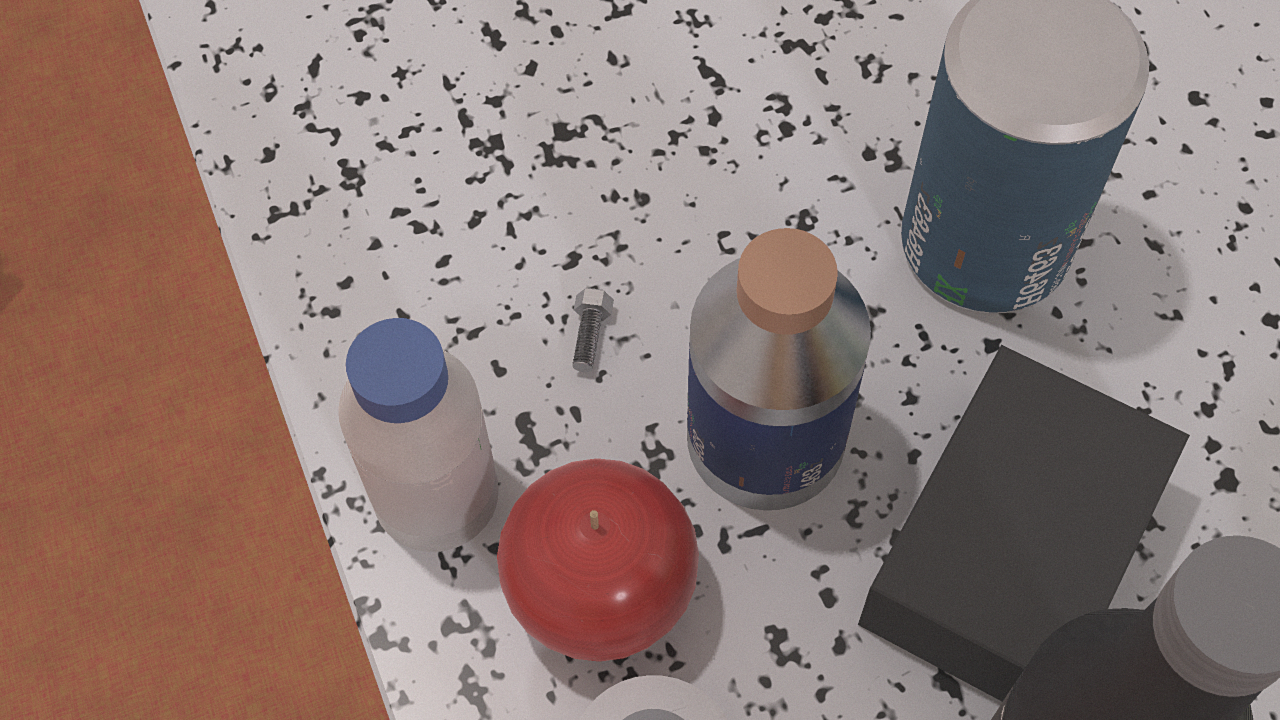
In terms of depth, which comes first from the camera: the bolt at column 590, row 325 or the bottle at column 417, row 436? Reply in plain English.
Checking the bolt at column 590, row 325 against the bottle at column 417, row 436, the one with less depth is the bottle.
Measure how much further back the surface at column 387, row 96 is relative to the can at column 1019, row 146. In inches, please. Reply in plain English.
The additional distance from the camera to the surface at column 387, row 96, beyond the can at column 1019, row 146, is 5.9 inches.
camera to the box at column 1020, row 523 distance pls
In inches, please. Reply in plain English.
The distance from the camera to the box at column 1020, row 523 is 22.3 inches.
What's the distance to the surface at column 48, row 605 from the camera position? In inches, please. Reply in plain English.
The camera sees the surface at column 48, row 605 at a depth of 55.9 inches.
